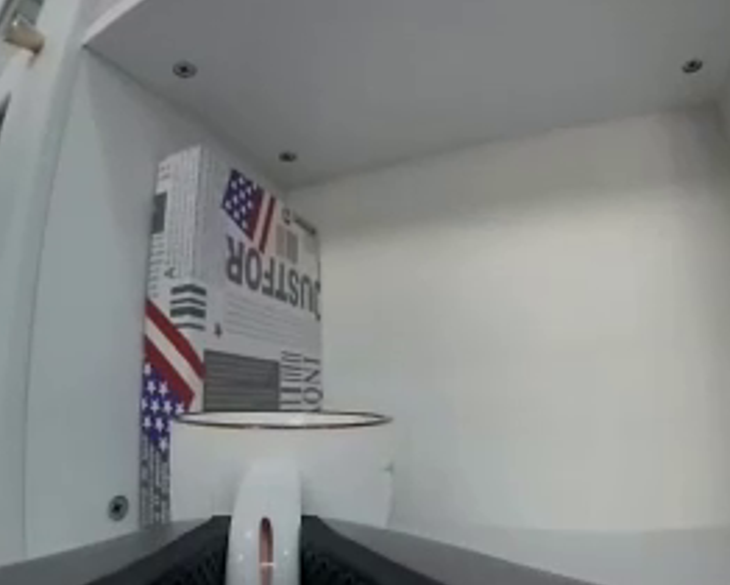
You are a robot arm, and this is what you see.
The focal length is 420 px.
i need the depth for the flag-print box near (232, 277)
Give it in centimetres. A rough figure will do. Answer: 26
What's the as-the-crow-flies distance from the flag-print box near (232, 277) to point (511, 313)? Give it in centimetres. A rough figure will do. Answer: 21
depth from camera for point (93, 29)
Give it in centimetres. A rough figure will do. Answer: 19
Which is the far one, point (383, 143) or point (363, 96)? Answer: point (383, 143)
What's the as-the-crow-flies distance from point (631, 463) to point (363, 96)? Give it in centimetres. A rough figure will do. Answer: 32
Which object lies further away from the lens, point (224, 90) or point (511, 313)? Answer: point (511, 313)
